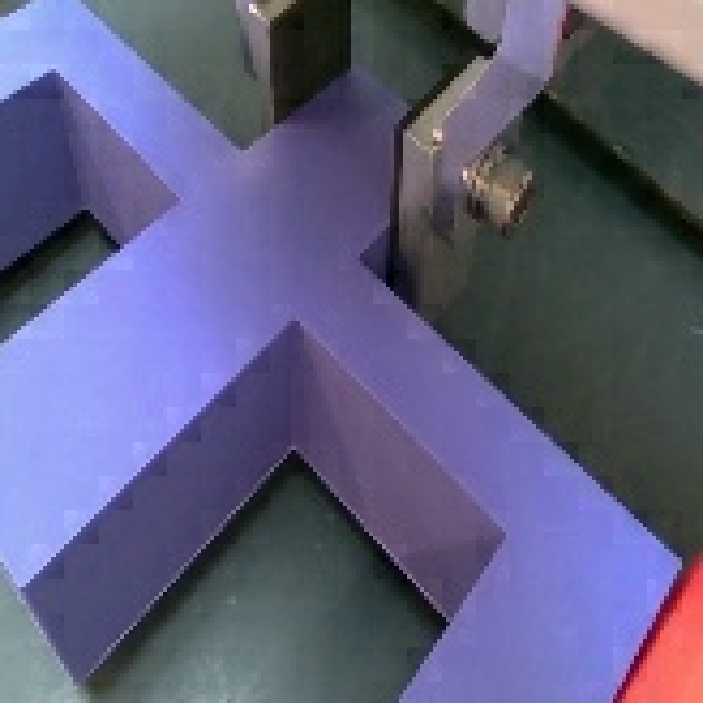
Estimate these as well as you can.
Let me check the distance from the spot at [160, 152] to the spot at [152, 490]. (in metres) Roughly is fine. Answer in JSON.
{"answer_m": 0.06}
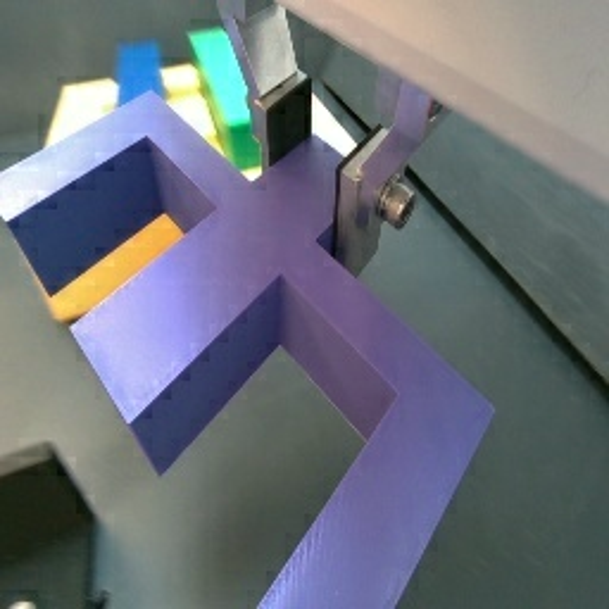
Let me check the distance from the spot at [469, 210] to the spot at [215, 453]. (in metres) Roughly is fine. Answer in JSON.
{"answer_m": 0.24}
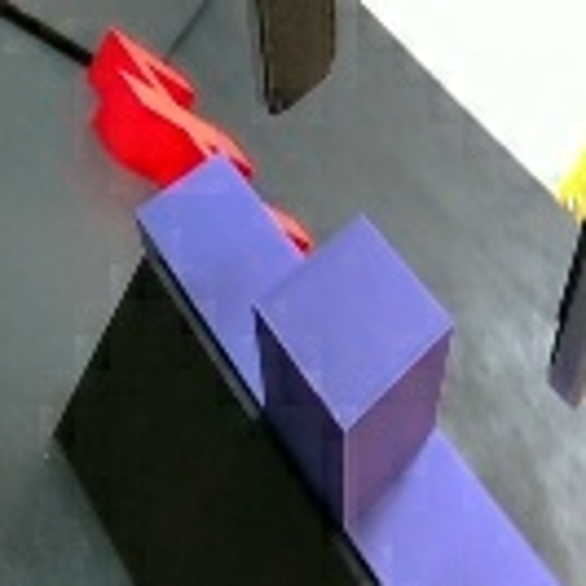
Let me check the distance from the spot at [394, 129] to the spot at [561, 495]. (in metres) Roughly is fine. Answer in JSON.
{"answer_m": 0.24}
